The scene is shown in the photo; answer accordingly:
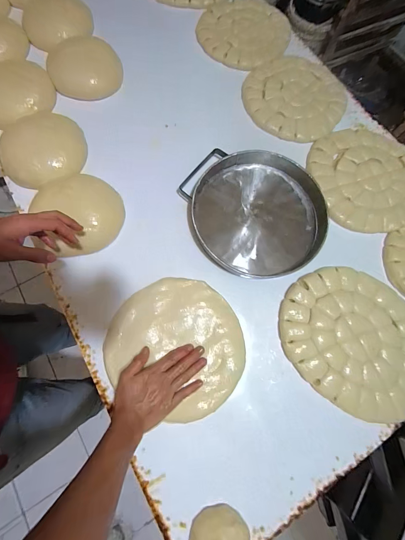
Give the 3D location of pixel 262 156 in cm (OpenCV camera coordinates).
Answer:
(15.3, -29.3, 64.9)

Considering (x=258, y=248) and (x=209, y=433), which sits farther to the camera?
(x=258, y=248)

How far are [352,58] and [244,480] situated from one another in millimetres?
2101

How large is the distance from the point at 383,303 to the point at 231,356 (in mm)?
370

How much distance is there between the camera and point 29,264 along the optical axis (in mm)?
1390

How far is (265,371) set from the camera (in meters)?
0.592

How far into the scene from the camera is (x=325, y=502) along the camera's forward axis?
969mm

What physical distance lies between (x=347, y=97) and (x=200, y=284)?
2.284ft

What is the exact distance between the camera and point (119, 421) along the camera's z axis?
0.468 metres

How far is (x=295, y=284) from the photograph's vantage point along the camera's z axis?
2.011 feet

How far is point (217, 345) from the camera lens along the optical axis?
564 mm

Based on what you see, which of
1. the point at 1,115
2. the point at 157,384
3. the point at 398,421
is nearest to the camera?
the point at 157,384

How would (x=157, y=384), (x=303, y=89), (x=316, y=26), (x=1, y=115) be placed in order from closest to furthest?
(x=157, y=384)
(x=1, y=115)
(x=303, y=89)
(x=316, y=26)

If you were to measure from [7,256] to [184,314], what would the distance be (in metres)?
0.332

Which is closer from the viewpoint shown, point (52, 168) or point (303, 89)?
point (52, 168)

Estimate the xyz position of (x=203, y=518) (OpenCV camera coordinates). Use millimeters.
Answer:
(0, 437, 524)

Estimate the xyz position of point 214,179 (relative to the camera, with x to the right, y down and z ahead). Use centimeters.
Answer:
(3.0, -24.0, 66.8)

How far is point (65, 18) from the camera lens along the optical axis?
735 mm

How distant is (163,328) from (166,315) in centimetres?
2.7

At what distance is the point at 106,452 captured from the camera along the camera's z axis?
416 millimetres

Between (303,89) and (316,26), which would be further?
(316,26)

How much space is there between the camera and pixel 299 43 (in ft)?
2.526

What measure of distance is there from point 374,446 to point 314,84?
897 mm
